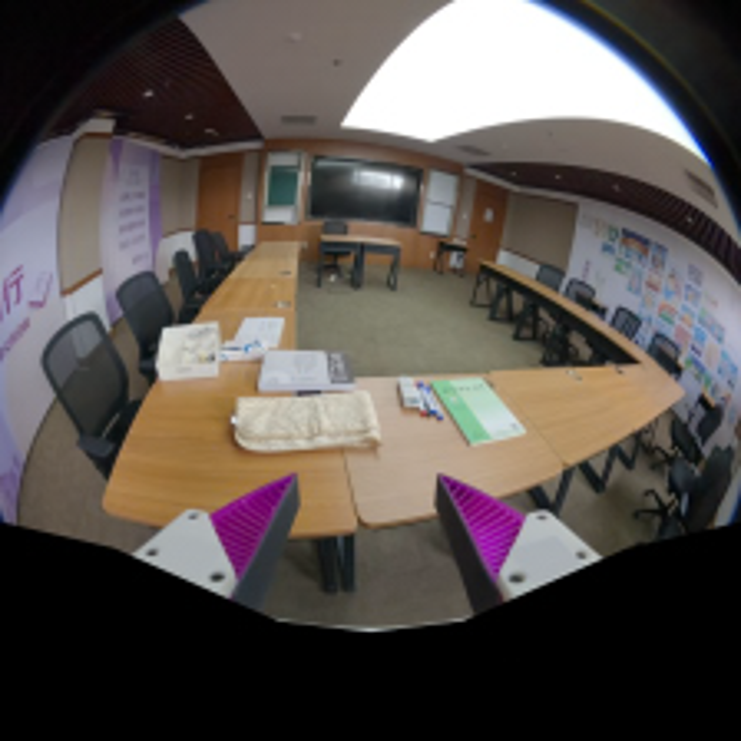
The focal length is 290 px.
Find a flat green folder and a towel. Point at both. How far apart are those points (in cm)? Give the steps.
Flat green folder: at (481, 411), depth ≈ 82.7 cm
Towel: at (305, 418), depth ≈ 69.4 cm
Difference in the image plane ≈ 49.3 cm
Depth difference = 82.7 - 69.4 = 13.3 cm
Straight-line distance = √(difference in the image plane² + depth difference²) = √(49.3² + 13.3²) = 51.1 cm
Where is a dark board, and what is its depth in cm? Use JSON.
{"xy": [365, 193], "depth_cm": 507.0}
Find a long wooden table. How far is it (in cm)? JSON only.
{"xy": [398, 464], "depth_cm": 63.7}
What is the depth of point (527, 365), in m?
2.917
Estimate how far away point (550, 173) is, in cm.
344.0
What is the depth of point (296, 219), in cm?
508.8
